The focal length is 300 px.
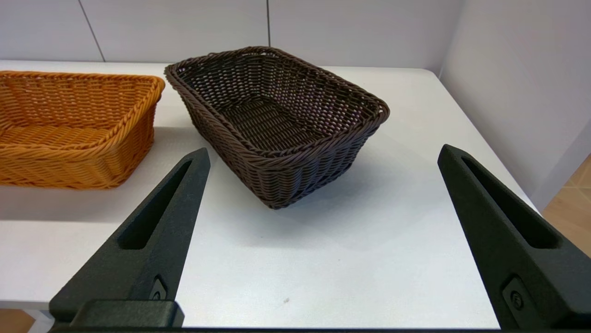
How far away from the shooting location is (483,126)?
523 millimetres

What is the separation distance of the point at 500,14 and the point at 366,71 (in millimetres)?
256

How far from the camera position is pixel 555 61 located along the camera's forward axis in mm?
382

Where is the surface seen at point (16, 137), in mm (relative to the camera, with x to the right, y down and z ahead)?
(-411, -46, 435)

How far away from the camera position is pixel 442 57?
66.7 centimetres

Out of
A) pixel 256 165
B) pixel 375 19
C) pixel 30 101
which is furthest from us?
pixel 375 19

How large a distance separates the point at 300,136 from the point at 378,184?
0.132 metres

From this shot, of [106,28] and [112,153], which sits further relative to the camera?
[106,28]

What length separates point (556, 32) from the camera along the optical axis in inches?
15.06

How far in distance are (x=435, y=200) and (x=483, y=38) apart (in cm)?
36.7

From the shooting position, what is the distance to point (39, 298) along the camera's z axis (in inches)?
10.07

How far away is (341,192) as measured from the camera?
0.366 m

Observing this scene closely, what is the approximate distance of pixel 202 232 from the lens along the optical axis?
317mm

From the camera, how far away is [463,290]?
26.9 centimetres

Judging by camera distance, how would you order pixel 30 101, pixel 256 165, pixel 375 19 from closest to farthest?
pixel 256 165 < pixel 30 101 < pixel 375 19

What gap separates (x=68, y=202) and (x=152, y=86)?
0.570 feet

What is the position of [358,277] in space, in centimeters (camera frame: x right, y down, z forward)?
(5.8, 10.2, 27.8)

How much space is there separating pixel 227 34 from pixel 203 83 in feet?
0.829

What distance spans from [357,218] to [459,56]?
0.480 meters

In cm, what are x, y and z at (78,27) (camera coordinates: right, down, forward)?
(-47.3, -30.5, 64.3)

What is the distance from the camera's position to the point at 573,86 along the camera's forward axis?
0.358 meters

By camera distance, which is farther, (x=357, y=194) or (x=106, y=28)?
(x=106, y=28)

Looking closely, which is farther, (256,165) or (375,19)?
(375,19)
